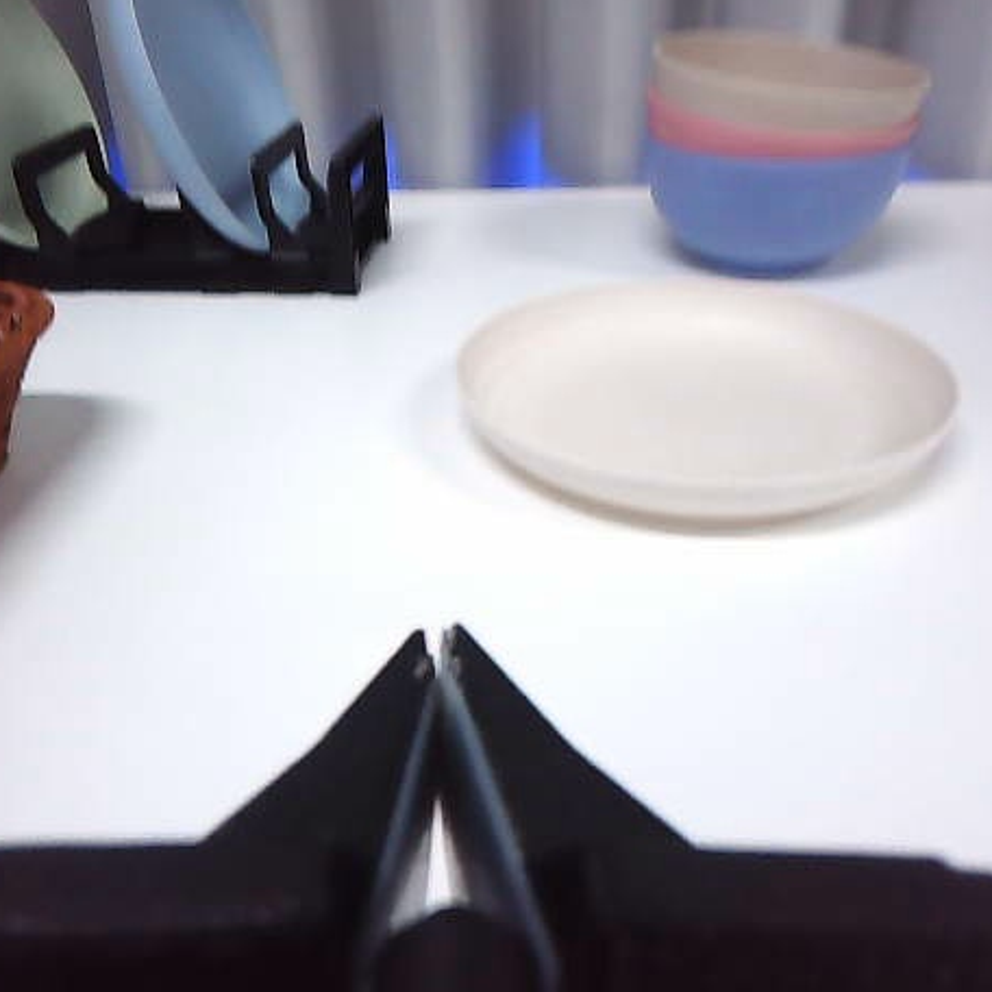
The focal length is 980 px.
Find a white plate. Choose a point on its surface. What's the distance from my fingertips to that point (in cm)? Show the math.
Where the fingertips would meet: at (447, 702), depth ≈ 12.3 cm
White plate: at (679, 399), depth ≈ 43.5 cm
Ahead = object depth - fingertip depth = 43.5 - 12.3 = 31.2 cm
Right of the fingertips ≈ 10.6 cm
Down from the fingertips ≈ -6.0 cm
Total distance = √(ahead² + right² + down²) = √(31.2² + 10.6² + (-6.0)²) = 33.5 cm
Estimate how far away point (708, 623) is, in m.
0.314
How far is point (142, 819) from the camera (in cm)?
25.6
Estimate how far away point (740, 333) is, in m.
0.478
